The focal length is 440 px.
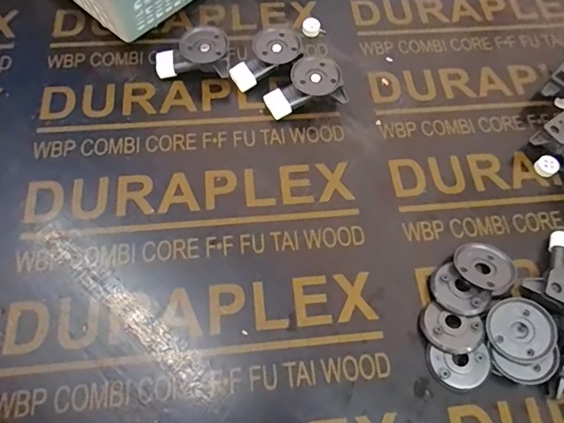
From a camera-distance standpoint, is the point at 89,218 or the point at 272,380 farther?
the point at 89,218

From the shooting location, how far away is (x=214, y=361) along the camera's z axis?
0.303m

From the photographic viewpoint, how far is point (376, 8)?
1.505 ft

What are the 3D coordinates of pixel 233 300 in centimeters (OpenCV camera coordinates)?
(-3.6, 6.5, 32.2)

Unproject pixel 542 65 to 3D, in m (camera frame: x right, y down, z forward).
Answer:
(0.256, -0.144, 0.436)

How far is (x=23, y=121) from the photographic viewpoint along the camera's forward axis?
37.5 centimetres

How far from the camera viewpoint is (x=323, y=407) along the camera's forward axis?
29.5 centimetres

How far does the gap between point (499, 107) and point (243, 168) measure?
9.70 inches

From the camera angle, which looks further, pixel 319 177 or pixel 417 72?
pixel 417 72

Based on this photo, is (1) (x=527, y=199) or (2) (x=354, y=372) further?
(1) (x=527, y=199)

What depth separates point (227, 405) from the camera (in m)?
0.293

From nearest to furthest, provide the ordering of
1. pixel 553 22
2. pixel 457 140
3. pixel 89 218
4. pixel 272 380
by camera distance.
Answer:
pixel 272 380 < pixel 89 218 < pixel 457 140 < pixel 553 22

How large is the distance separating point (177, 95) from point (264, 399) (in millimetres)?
268

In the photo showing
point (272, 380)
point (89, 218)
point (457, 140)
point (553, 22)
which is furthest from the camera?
point (553, 22)

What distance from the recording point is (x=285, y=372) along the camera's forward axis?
303 mm

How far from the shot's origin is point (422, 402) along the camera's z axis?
300mm

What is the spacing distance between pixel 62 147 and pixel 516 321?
37.7cm

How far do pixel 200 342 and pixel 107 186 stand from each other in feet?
0.486

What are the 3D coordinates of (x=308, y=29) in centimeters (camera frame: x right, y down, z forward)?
(2.6, -17.8, 43.0)

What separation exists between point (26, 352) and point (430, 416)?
0.277 metres

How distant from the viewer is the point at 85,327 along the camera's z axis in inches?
12.09

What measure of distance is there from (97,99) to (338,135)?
21.6cm

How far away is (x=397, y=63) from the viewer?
0.429 m
